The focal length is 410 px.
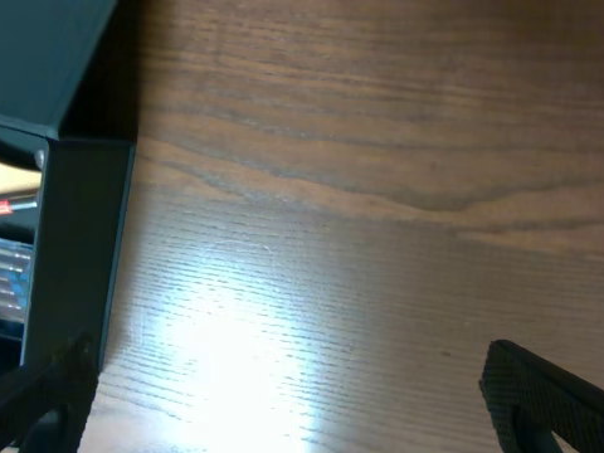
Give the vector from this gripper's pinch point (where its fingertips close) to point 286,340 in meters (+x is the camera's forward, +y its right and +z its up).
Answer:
(0.191, -0.007, -0.045)

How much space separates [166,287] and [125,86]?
5.51 inches

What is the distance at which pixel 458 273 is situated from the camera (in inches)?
10.48

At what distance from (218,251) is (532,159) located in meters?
0.207

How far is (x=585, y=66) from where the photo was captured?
23.8 centimetres

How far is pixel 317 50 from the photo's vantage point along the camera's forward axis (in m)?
0.250

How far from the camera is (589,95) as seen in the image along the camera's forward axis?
0.240 meters

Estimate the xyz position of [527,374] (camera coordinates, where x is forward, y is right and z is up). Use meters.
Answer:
(0.080, 0.044, -0.029)

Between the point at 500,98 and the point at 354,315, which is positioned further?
the point at 354,315

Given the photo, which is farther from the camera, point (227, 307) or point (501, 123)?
point (227, 307)

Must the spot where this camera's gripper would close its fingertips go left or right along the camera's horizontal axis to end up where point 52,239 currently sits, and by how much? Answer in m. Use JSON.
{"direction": "left", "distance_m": 0.129}

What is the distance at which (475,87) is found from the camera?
0.245m

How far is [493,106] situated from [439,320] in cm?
13.8

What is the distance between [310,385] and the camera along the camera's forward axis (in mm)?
290

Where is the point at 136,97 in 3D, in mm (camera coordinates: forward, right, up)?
(265, -110, 86)

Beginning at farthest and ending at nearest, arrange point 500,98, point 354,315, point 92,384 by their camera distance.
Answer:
point 354,315, point 500,98, point 92,384

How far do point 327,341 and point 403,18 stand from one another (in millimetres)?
211

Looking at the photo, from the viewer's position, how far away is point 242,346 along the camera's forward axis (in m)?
0.290

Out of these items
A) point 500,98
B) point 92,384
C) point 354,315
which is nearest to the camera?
point 92,384

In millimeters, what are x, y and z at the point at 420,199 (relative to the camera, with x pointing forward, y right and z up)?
(260, 75, 17)

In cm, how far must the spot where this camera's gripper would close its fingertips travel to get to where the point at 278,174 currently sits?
18.4

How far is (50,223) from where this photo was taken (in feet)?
0.681

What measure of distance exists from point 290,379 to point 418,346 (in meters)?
0.092

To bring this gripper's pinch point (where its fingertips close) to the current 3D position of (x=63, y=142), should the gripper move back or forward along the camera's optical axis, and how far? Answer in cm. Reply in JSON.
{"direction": "forward", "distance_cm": 10.9}

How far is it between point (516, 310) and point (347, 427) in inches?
5.54

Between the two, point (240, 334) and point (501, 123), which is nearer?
point (501, 123)

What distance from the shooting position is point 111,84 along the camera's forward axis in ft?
0.870
